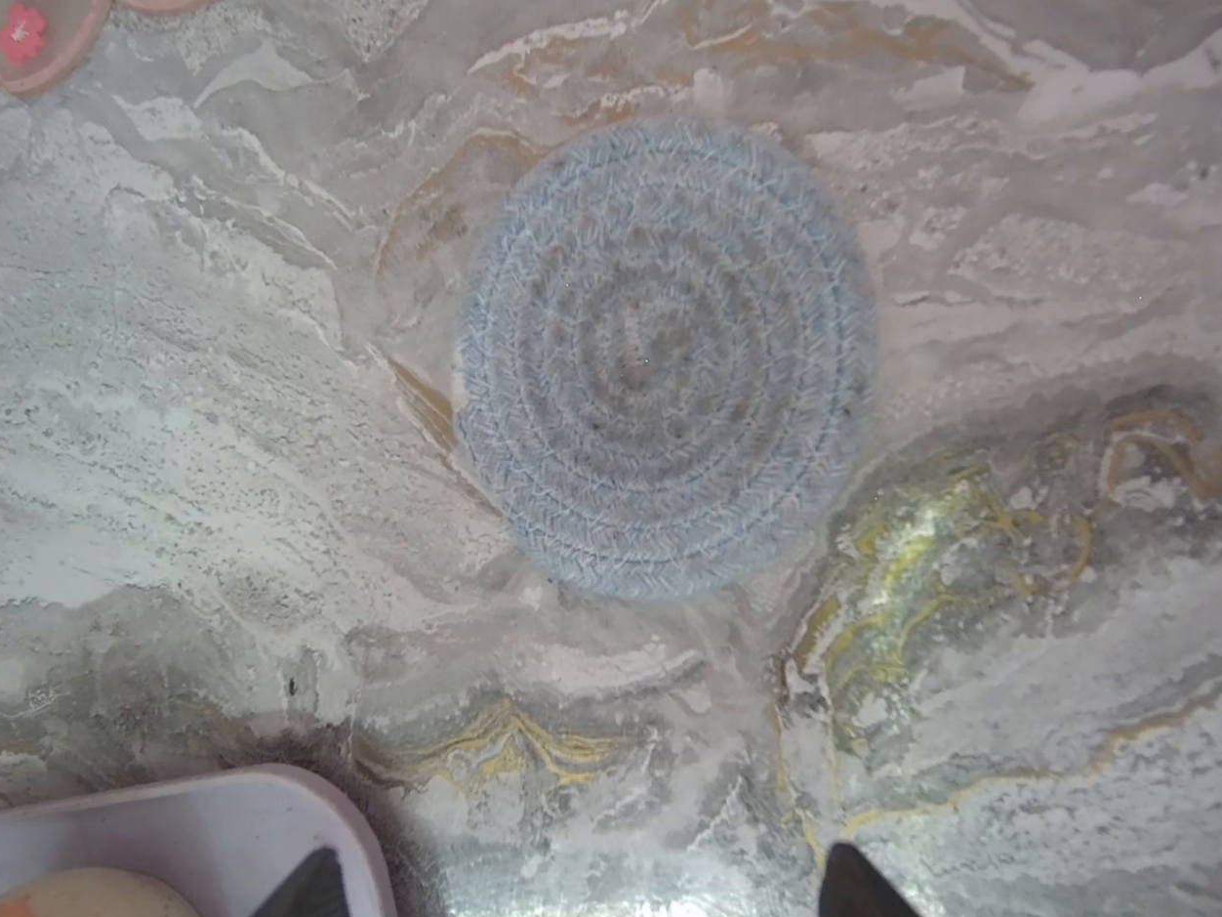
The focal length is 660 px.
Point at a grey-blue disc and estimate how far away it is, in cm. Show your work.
Position in the image: (665, 358)
Opposite edges: (458, 356), (876, 361)
Apparent size = √((876 - 458)² + (361 - 356)²) = 418 px
Real size ≈ 10.3 cm
Distance from the camera = focal length × real size / apparent size = 660 × 10.3 / 418 = 16.3 cm
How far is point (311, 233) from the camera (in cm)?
18.6
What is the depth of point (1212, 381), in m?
0.139
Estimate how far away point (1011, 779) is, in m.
0.152
